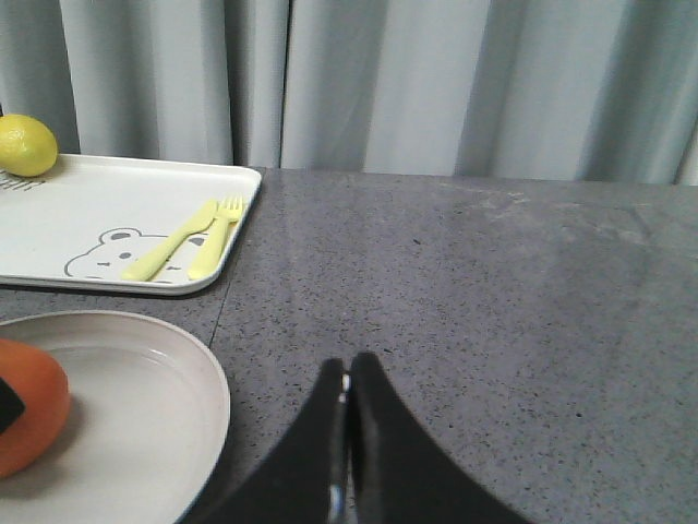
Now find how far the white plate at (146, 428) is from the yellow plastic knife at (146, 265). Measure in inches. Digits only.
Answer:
6.7
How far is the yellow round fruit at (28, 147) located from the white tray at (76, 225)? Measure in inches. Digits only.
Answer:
5.1
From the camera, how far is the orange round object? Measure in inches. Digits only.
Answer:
10.5
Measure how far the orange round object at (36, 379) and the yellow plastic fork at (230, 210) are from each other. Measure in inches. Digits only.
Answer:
11.8
